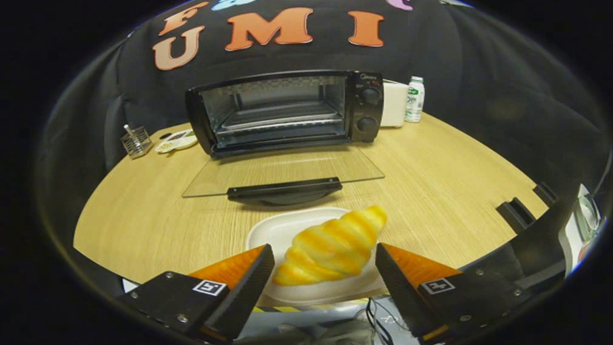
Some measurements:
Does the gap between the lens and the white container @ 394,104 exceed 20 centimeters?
yes
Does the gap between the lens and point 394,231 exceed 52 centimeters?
no
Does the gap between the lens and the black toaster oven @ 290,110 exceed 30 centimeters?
yes
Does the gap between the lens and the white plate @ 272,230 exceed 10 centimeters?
yes
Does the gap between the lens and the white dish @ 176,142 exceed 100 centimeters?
no
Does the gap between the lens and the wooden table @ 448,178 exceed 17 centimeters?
yes
